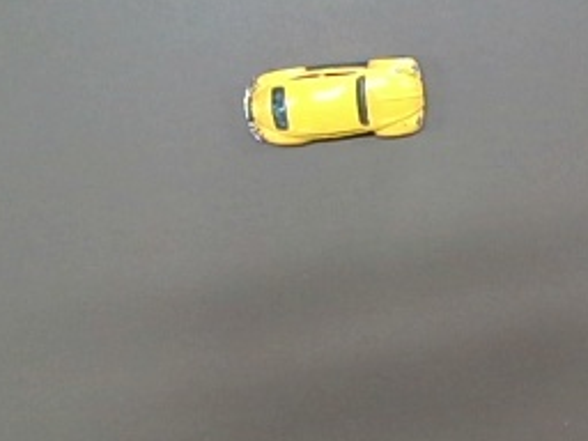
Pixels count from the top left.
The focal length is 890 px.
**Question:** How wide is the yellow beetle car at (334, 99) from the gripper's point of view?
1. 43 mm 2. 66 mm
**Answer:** 1. 43 mm

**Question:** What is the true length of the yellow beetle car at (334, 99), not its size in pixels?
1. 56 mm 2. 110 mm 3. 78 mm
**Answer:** 2. 110 mm

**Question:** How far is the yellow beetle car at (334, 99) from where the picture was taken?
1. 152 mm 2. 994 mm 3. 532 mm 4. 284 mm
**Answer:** 3. 532 mm

